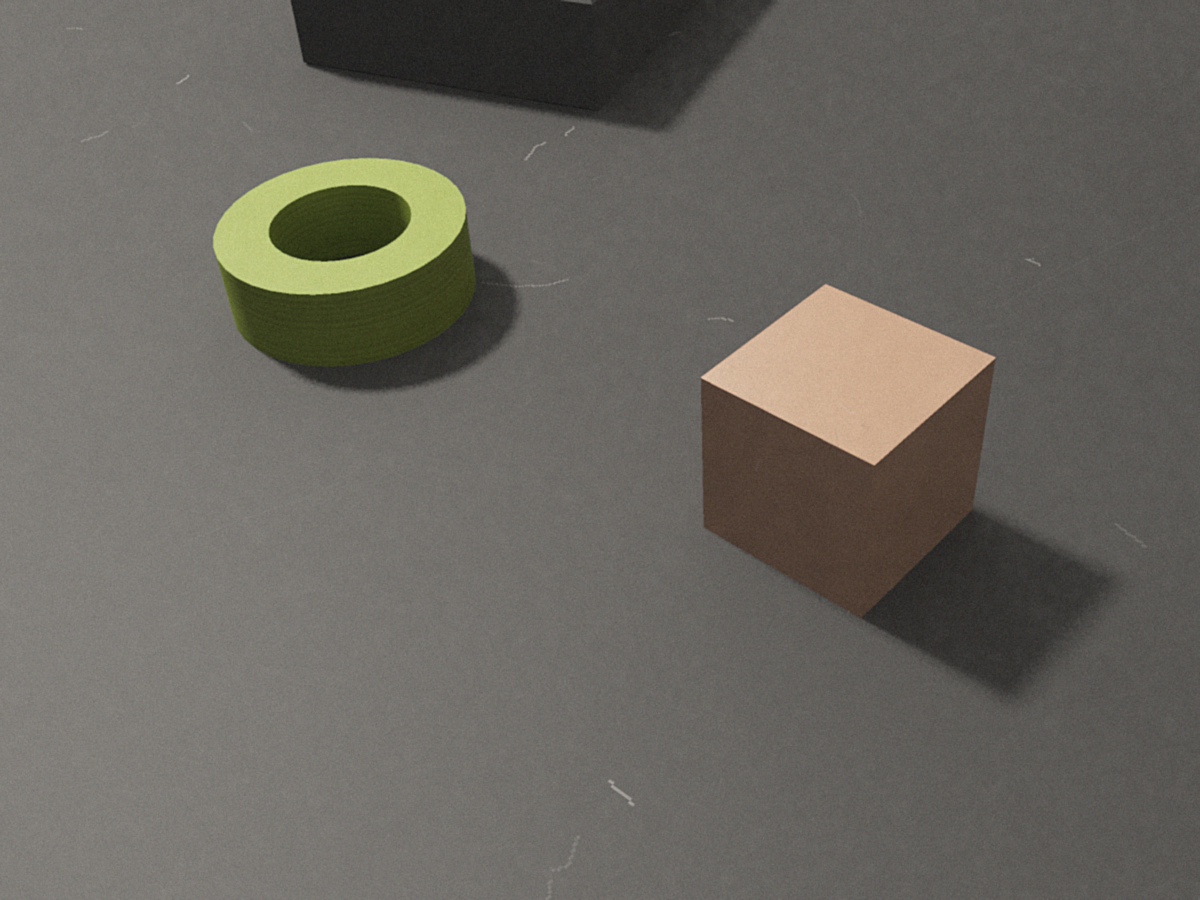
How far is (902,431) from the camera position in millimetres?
229

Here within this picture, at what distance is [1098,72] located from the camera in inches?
15.35

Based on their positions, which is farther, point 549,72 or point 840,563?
point 549,72

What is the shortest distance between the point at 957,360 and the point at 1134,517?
5.0 centimetres

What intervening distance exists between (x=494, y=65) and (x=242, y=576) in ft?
0.617

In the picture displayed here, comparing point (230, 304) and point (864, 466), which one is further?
point (230, 304)

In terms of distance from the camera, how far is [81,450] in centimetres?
29.4

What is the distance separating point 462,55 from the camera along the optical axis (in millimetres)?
397

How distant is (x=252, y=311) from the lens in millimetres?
308

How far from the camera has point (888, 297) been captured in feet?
1.040

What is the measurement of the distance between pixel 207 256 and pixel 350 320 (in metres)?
0.064

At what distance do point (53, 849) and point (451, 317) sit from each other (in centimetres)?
14.3

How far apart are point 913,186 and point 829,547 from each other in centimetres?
14.2

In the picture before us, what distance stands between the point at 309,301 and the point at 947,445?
0.446ft

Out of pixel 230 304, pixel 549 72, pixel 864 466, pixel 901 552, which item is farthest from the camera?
pixel 549 72

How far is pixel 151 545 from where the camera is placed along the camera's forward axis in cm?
27.1

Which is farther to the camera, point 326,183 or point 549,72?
point 549,72

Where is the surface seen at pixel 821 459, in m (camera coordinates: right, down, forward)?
(0.036, 0.002, 0.231)

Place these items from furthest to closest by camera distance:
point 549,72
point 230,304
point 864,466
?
point 549,72 > point 230,304 > point 864,466

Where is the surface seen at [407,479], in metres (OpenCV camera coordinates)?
(-0.038, 0.006, 0.281)

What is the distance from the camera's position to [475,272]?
1.097 feet

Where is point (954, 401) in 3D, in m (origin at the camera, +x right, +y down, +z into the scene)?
(0.059, -0.008, 0.236)

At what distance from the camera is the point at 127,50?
43.9 cm
